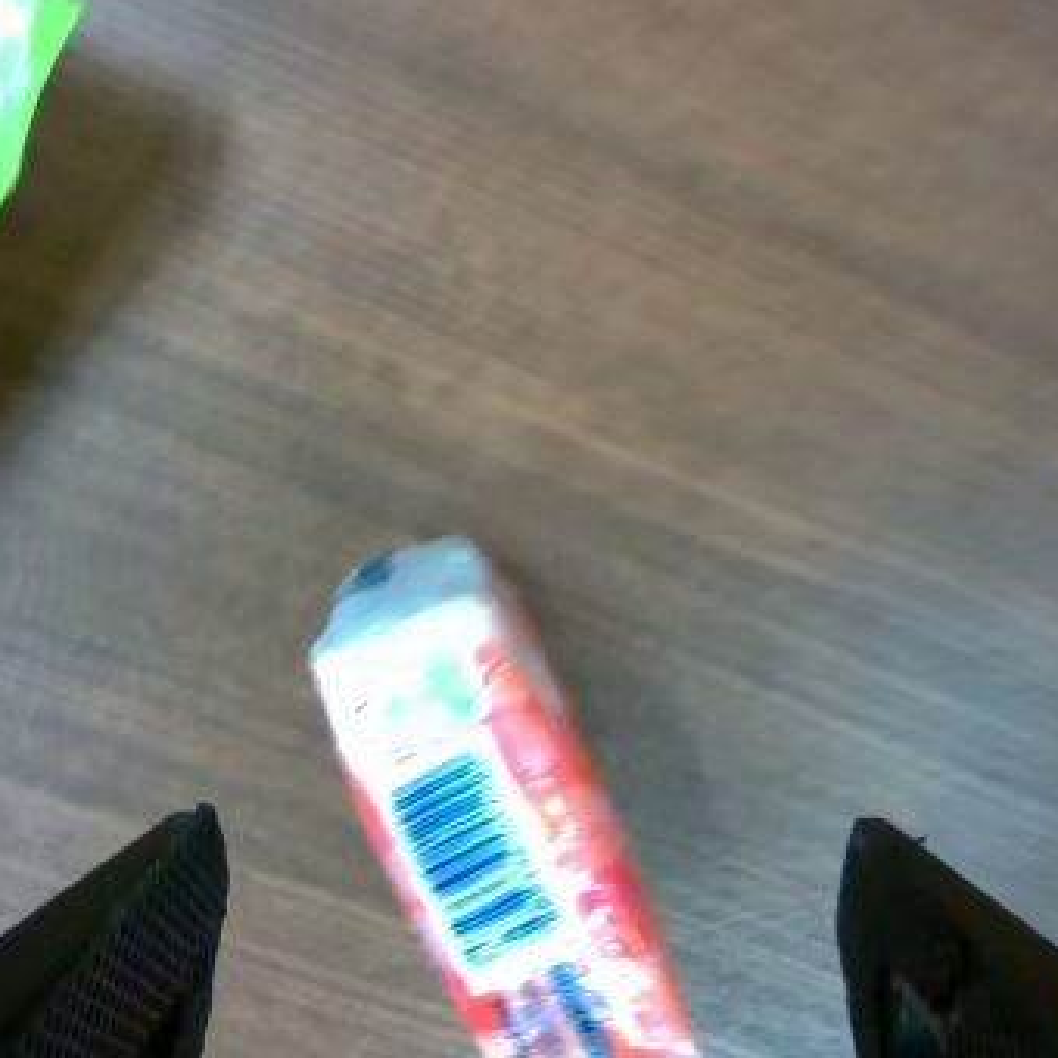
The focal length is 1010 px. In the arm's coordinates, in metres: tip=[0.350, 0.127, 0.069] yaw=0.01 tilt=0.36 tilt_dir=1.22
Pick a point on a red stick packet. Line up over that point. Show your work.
Red stick packet: pixel (483, 804)
Going straight down, the gripper lands at: (502, 763)
Error right in the picture ≈ -0.002 m
Error up in the picture ≈ -0.005 m
Picture right, in the arm's axes = (cos(yaw), sin(yaw)) = (cos(0.01), sin(0.01)) = (1.000, 0.010)
Picture up, in the arm's axes = (-sin(yaw), cos(yaw)) = (-0.010, 1.000)
Move = error right × picture right + error up × picture up = -0.002 × (1.000, 0.010) + (-0.005) × (-0.010, 1.000) = (-0.002, -0.005) m
New position = tip + move = (0.350, 0.127) + (-0.002, -0.005) = (0.348, 0.122) m
Length of the move = √((-0.002)² + (-0.005)²) = 0.005 m
Lined up before the move (within 0.02 m)? 0.005 < 0.02, so yes
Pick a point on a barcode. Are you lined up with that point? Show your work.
Barcode: pixel (490, 897)
Going straight down, the gripper lands at: (502, 763)
Error right in the picture ≈ -0.001 m
Error up in the picture ≈ -0.017 m
Picture right, in the arm's axes = (cos(yaw), sin(yaw)) = (cos(0.01), sin(0.01)) = (1.000, 0.010)
Picture up, in the arm's axes = (-sin(yaw), cos(yaw)) = (-0.010, 1.000)
Move = error right × picture right + error up × picture up = -0.001 × (1.000, 0.010) + (-0.017) × (-0.010, 1.000) = (-0.001, -0.017) m
New position = tip + move = (0.350, 0.127) + (-0.001, -0.017) = (0.349, 0.110) m
Length of the move = √((-0.001)² + (-0.017)²) = 0.017 m
Lined up (within 0.02 m)? 0.017 < 0.02, so yes
